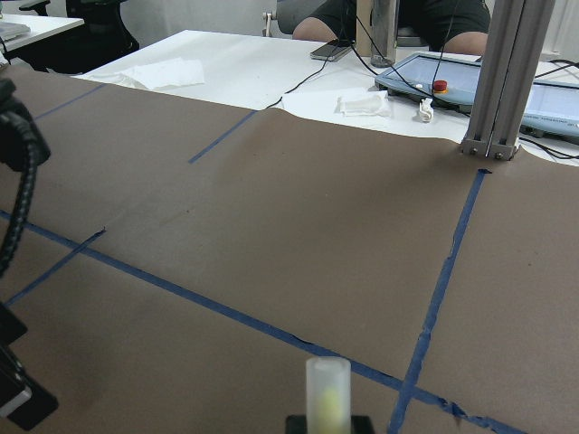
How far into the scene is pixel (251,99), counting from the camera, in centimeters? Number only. 106.0
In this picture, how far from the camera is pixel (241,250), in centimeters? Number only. 48.5
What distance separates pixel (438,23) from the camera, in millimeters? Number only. 1360
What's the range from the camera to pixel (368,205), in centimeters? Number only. 52.9
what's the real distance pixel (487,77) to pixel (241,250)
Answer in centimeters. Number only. 37.0
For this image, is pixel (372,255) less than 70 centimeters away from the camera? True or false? True
